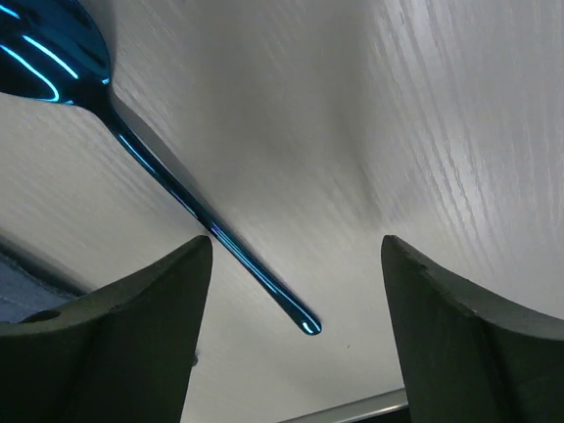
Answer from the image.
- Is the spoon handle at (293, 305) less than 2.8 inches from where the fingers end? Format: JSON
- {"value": true}
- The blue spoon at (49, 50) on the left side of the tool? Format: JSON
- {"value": true}
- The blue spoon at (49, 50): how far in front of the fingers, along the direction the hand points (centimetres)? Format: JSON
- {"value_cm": 0.8}
